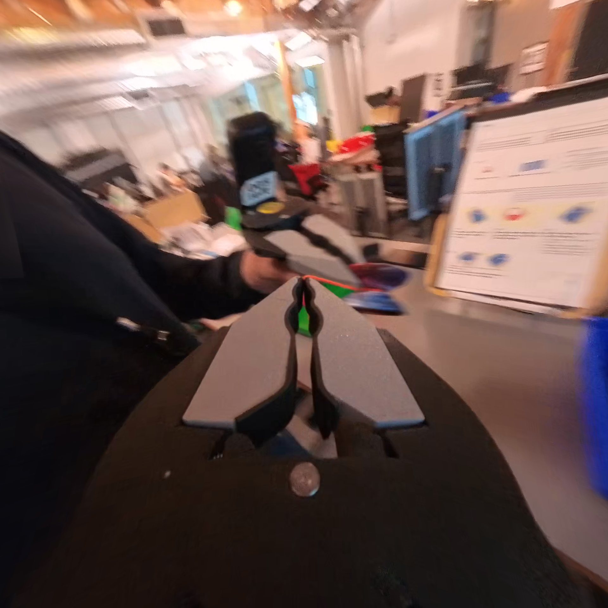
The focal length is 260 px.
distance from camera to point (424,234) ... 264.8 centimeters
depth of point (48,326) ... 19.3 centimeters
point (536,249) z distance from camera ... 58.0 centimeters
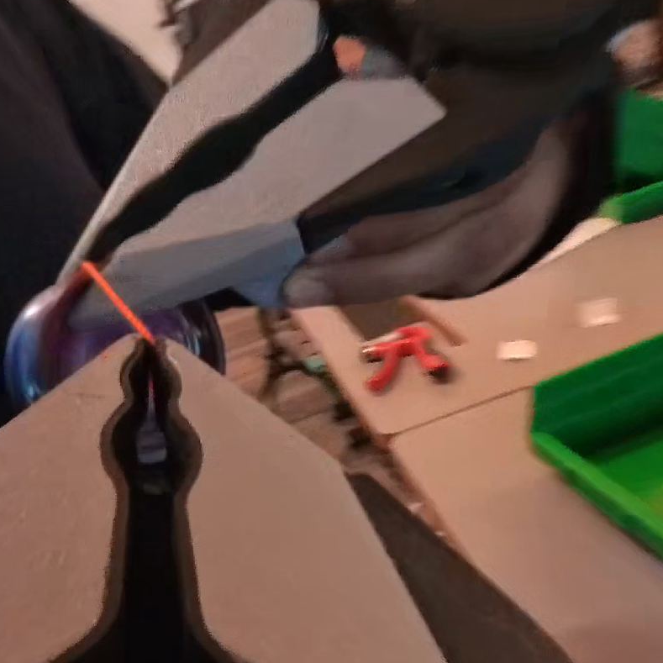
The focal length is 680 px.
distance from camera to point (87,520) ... 7.9 centimeters
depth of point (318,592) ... 7.6 centimeters
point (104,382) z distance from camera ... 10.9 centimeters
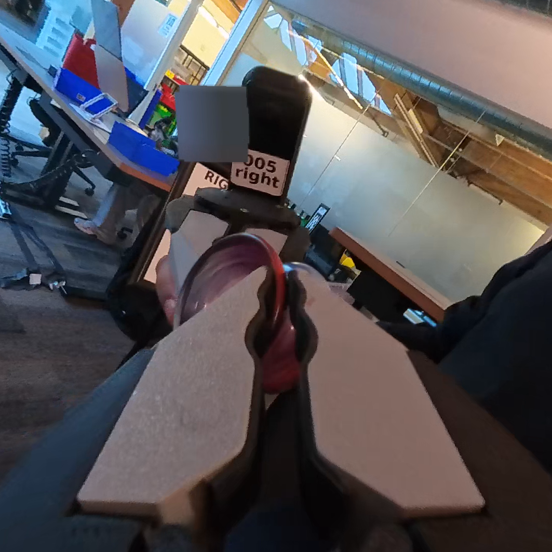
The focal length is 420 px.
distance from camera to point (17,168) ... 326.4 centimeters
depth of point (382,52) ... 388.3 centimeters
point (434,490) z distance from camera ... 6.3 centimeters
